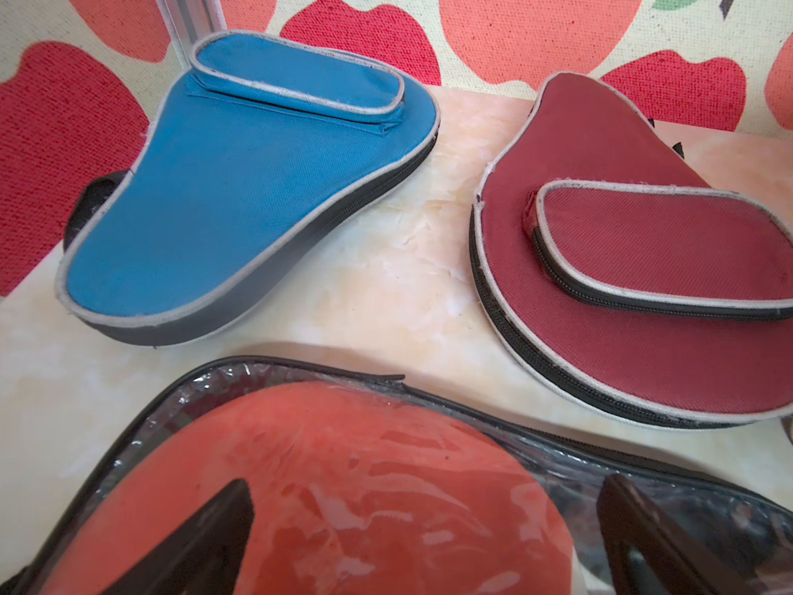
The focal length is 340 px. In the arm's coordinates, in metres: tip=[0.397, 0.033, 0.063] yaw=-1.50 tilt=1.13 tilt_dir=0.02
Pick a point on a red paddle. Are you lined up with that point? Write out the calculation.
Red paddle: at (360, 503)
Going straight down, the gripper lands at: (413, 508)
Gap right in the picture ~ -0.018 m
Gap up in the picture ~ 0.001 m
Picture right, in the arm's axes = (cos(yaw), sin(yaw)) = (cos(-1.50), sin(-1.50)) = (0.071, -0.997)
Picture up, in the arm's axes = (-sin(yaw), cos(yaw)) = (0.997, 0.071)
Move = gap right * picture right + gap up * picture up = -0.018 * (0.071, -0.997) + 0.001 * (0.997, 0.071) = (0.000, 0.018) m
New position = tip + move = (0.397, 0.033) + (0.000, 0.018) = (0.397, 0.051) m
Distance to move = sqrt(0.000**2 + 0.018**2) = 0.018 m
Lined up (within 0.02 m)? 0.018 < 0.02, so yes
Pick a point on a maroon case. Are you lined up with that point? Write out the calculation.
Maroon case: at (641, 274)
Going straight down, the gripper lands at: (413, 508)
Gap right in the picture ~ 0.108 m
Gap up in the picture ~ 0.091 m
Picture right, in the arm's axes = (cos(yaw), sin(yaw)) = (cos(-1.50), sin(-1.50)) = (0.071, -0.997)
Picture up, in the arm's axes = (-sin(yaw), cos(yaw)) = (0.997, 0.071)
Move = gap right * picture right + gap up * picture up = 0.108 * (0.071, -0.997) + 0.091 * (0.997, 0.071) = (0.098, -0.101) m
New position = tip + move = (0.397, 0.033) + (0.098, -0.101) = (0.495, -0.068) m
Distance to move = sqrt(0.098**2 + (-0.101)**2) = 0.141 m
Lined up (within 0.02 m)? 0.141 >= 0.02, so no
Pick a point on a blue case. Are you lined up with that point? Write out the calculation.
Blue case: at (245, 185)
Going straight down, the gripper lands at: (413, 508)
Gap right in the picture ~ -0.094 m
Gap up in the picture ~ 0.144 m
Picture right, in the arm's axes = (cos(yaw), sin(yaw)) = (cos(-1.50), sin(-1.50)) = (0.071, -0.997)
Picture up, in the arm's axes = (-sin(yaw), cos(yaw)) = (0.997, 0.071)
Move = gap right * picture right + gap up * picture up = -0.094 * (0.071, -0.997) + 0.144 * (0.997, 0.071) = (0.137, 0.104) m
New position = tip + move = (0.397, 0.033) + (0.137, 0.104) = (0.534, 0.137) m
Distance to move = sqrt(0.137**2 + 0.104**2) = 0.172 m
Lined up (within 0.02 m)? 0.172 >= 0.02, so no
